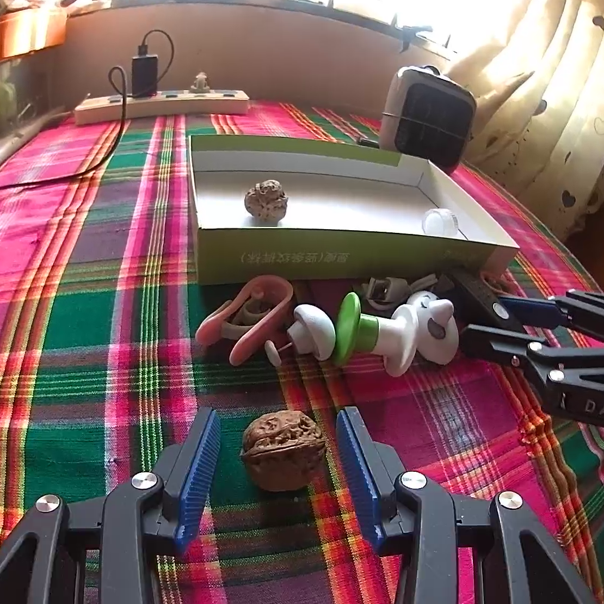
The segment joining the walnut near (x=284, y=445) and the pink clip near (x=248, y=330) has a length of 5.8 centimetres.
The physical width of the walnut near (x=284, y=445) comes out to 2.8 centimetres.
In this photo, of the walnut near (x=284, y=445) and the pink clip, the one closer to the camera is the walnut.
